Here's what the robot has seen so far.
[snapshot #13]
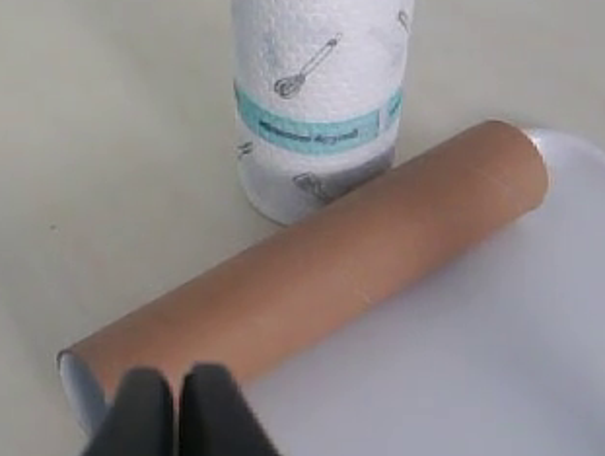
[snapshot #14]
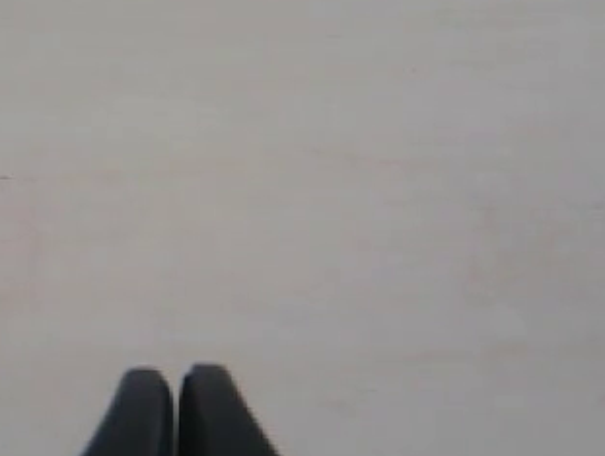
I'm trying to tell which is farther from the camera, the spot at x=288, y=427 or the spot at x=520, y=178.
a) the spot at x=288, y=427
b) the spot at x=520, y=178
b
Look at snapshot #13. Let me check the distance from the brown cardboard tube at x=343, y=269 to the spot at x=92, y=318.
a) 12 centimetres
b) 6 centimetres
a
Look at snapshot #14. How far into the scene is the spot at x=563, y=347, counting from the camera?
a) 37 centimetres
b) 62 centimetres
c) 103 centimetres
a
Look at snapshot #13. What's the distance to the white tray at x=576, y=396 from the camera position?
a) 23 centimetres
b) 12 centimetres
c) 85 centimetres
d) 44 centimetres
d
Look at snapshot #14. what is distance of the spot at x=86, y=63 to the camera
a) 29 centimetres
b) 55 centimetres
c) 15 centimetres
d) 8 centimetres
b
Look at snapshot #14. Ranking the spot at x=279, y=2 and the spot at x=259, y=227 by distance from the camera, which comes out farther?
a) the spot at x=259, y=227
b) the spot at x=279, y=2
b
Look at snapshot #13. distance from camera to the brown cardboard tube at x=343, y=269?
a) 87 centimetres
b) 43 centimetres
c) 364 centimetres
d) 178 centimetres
b
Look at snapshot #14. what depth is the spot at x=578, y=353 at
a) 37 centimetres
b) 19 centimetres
a
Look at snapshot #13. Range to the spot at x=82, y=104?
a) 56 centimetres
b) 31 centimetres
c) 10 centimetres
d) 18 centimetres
a
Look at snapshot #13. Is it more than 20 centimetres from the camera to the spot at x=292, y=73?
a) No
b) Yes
b
